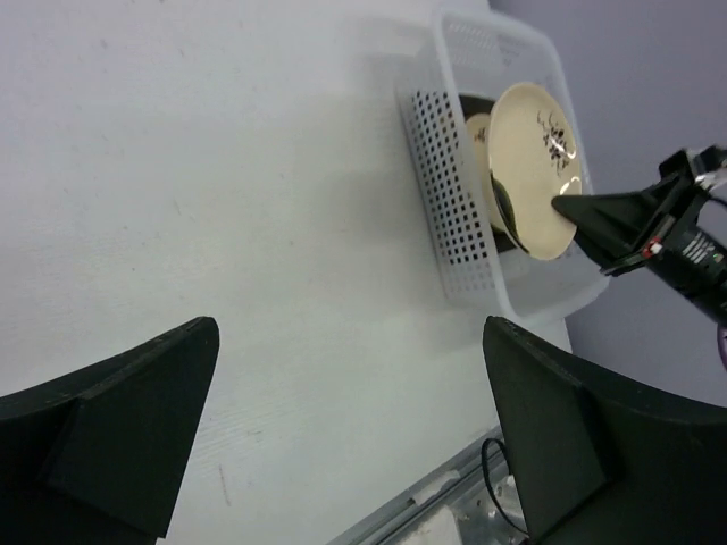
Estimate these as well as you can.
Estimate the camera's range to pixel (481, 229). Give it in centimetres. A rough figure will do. 44cm.
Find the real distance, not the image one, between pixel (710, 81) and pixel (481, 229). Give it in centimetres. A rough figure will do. 40cm.
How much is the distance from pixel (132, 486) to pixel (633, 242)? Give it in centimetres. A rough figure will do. 43cm.
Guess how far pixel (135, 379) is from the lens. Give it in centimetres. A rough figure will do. 10cm.
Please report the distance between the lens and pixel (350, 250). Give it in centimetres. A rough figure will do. 45cm.
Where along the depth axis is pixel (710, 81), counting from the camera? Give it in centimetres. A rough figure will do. 56cm.
